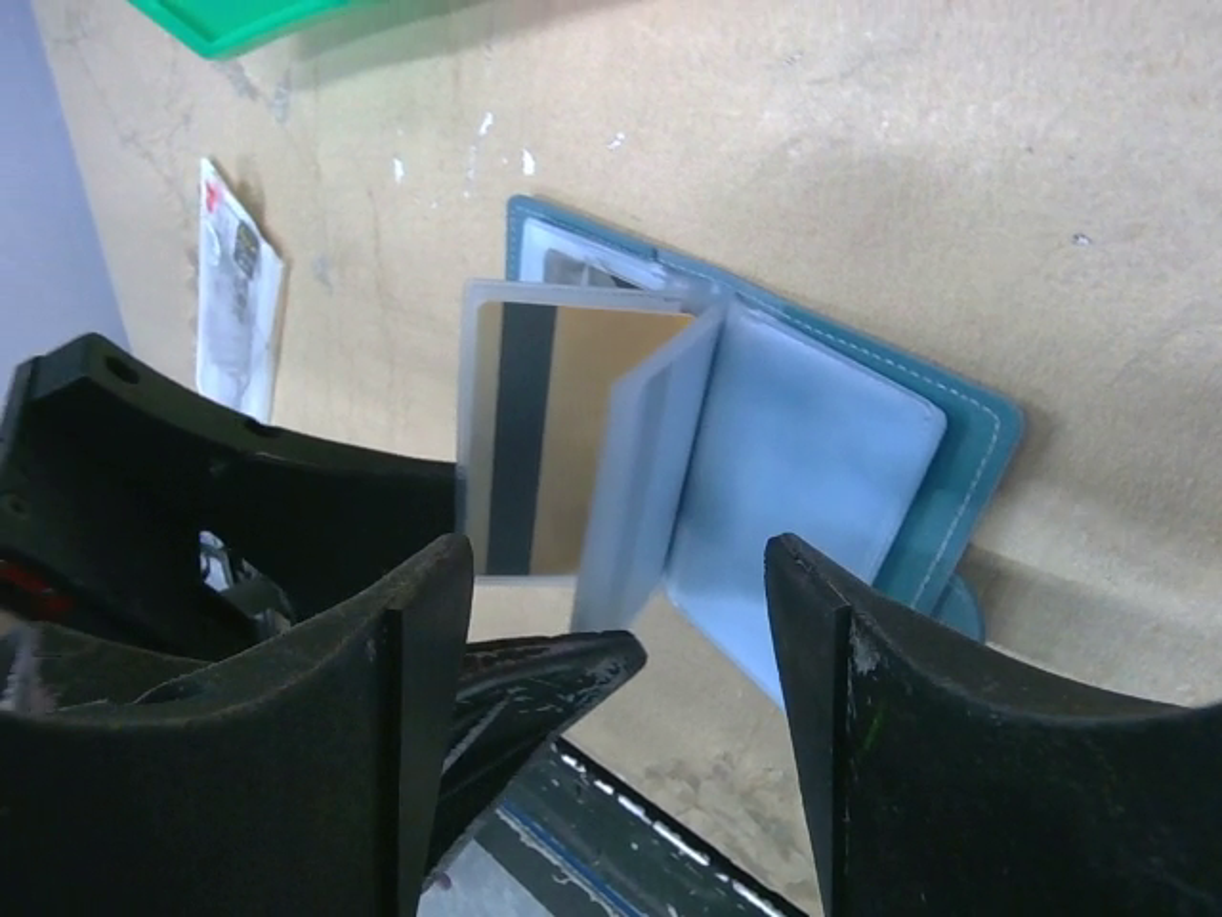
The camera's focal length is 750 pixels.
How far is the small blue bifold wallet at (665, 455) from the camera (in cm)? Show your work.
True span ≈ 12.4 cm
Opposite edges: (460, 377), (954, 565)
Span in the image = √((954 - 460)² + (565 - 377)²) = 529 px
Depth = focal length · true span / span in the image = 750 · 12.4 / 529 = 17.6 cm
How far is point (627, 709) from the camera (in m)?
0.284
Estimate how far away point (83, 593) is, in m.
0.135
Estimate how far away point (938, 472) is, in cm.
16.5
